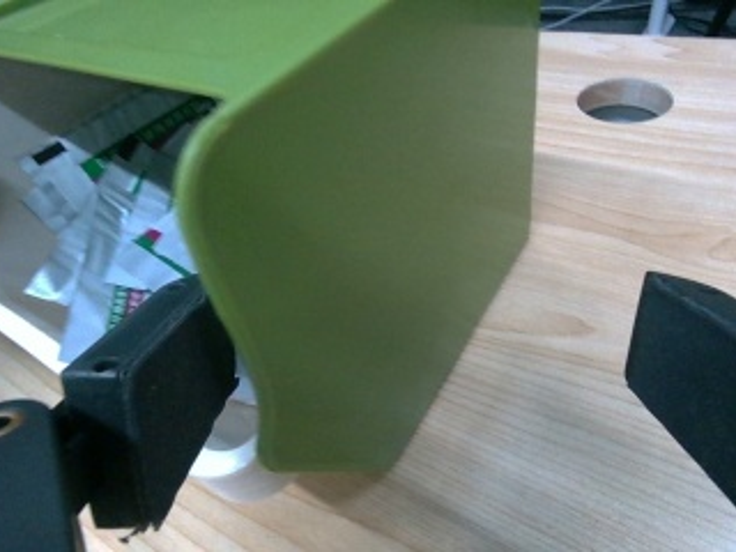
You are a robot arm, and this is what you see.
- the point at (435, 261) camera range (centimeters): 14.0
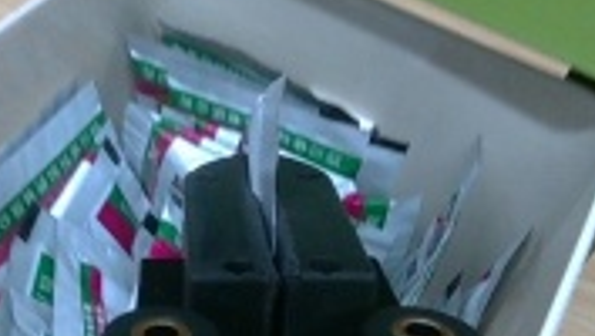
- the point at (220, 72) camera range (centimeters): 20.3
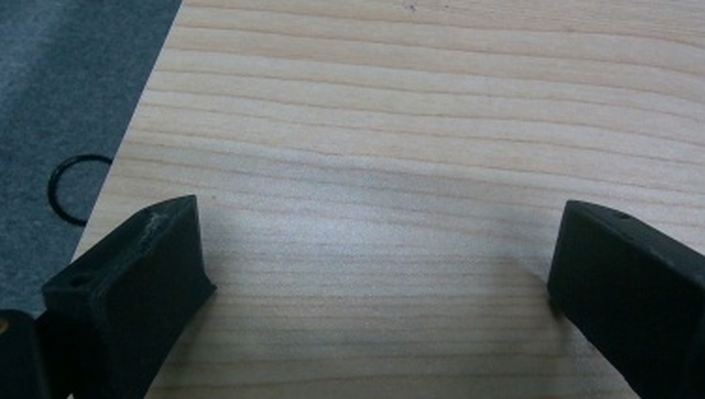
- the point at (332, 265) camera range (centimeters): 10.1
